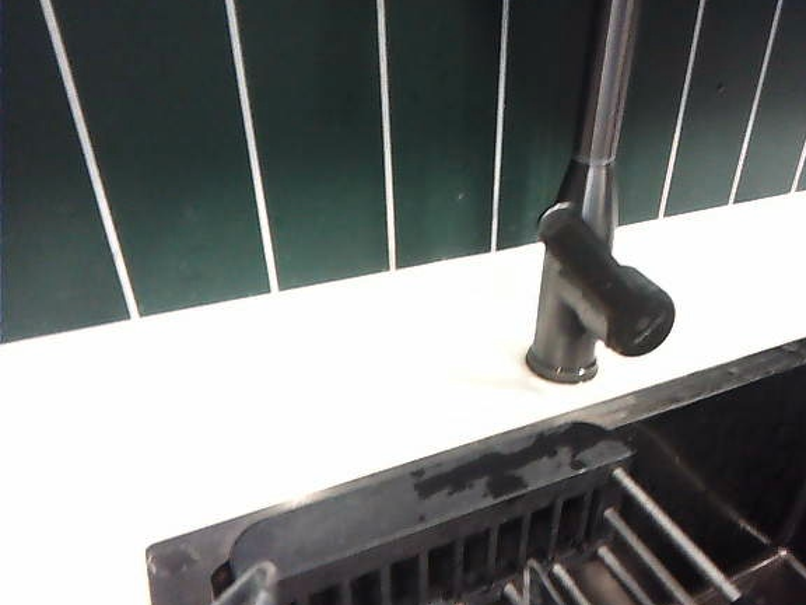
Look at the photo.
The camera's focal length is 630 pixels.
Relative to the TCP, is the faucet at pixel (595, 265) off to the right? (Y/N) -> Y
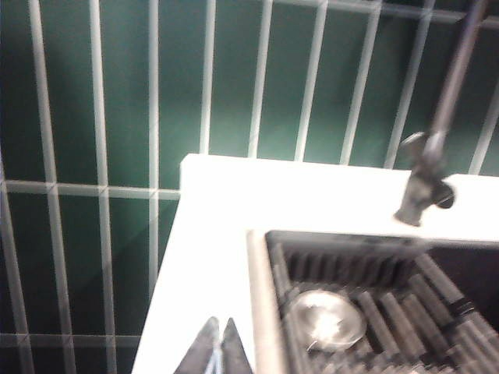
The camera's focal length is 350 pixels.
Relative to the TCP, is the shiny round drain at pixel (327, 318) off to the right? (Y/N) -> Y
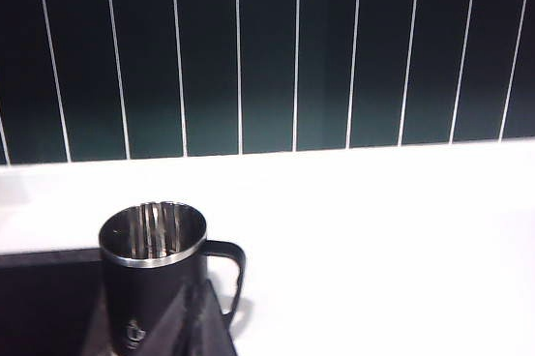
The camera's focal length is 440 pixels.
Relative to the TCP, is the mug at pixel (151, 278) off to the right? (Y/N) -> N
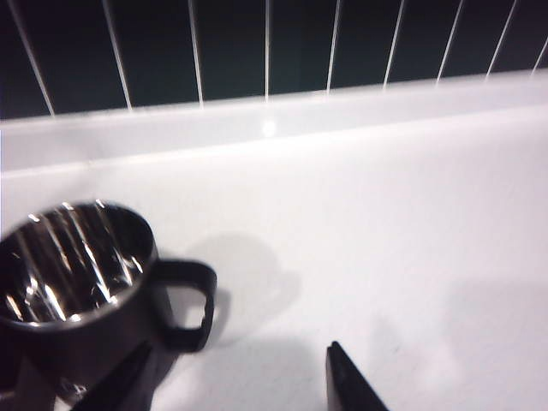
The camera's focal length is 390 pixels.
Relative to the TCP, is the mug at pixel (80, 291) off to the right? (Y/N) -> N
